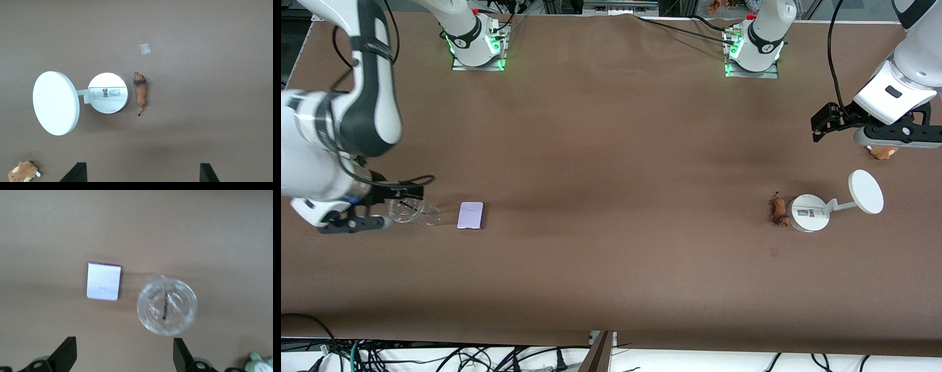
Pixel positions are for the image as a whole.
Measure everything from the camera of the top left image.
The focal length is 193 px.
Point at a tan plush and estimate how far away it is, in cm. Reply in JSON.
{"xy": [23, 172], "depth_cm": 57.7}
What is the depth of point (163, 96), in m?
0.570
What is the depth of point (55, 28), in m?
0.575
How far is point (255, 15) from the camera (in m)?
0.538
